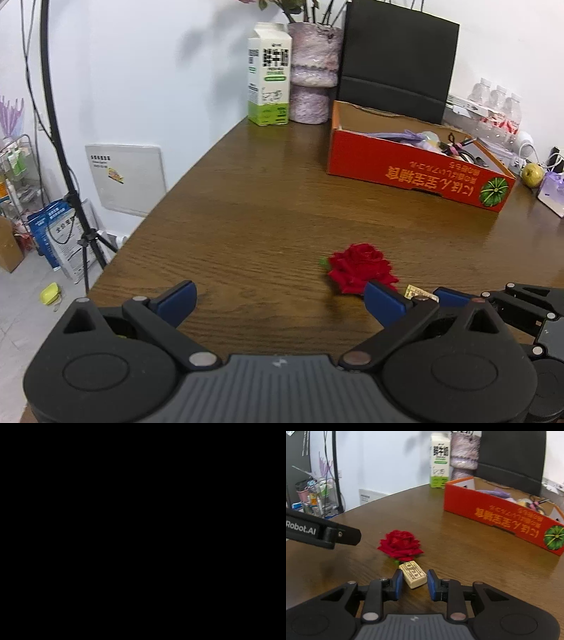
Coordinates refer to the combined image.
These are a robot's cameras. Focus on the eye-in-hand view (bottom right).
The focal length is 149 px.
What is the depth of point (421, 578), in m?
0.149
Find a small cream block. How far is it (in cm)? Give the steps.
Location: (413, 574)
Endpoints: (408, 562), (420, 586)
Apparent size = √((420 − 408)² + (586 − 562)²) = 27 px
True size ≈ 2.9 cm
Depth = focal length × true size / apparent size = 149 × 2.9 / 27 = 16.0 cm
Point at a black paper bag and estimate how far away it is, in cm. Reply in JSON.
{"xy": [512, 457], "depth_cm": 37.5}
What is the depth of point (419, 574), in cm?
15.0
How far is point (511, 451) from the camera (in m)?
0.367
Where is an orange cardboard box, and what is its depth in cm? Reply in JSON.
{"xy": [501, 517], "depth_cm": 27.8}
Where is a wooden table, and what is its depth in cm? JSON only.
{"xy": [455, 545], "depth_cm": 24.3}
